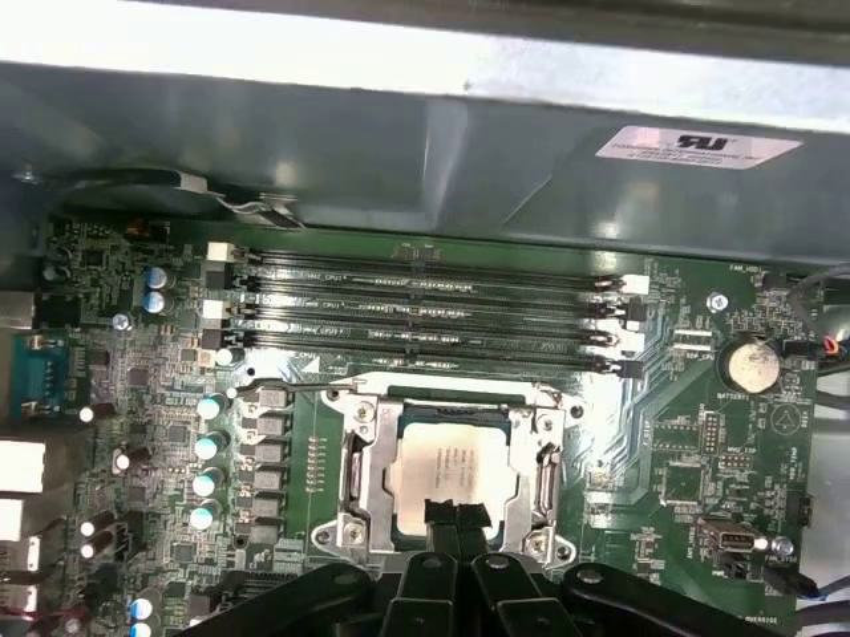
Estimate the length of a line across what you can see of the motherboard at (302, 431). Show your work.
Real size ≈ 30.5 cm
Edges: (11, 423), (809, 446)
Size in the image = √((809 − 11)² + (446 − 423)²) = 798 px
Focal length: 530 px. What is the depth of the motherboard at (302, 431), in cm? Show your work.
Distance from the camera = focal length × real size ÷ size in the image = 530 × 30.5 ÷ 798 = 20.3 cm
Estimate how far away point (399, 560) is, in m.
0.12
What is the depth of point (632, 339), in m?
0.19
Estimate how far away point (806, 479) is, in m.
0.21
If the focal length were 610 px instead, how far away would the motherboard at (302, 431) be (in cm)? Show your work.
Distance from the camera = focal length × real size ÷ size in the image = 610 × 30.5 ÷ 798 = 23.3 cm
